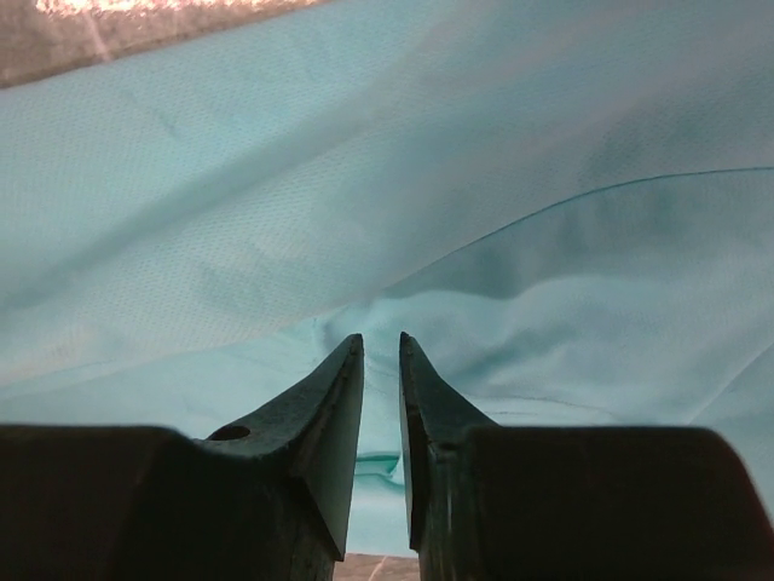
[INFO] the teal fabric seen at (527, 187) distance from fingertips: 0.067 m
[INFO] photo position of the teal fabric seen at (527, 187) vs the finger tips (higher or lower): higher
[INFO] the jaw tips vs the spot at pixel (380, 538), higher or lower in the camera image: higher
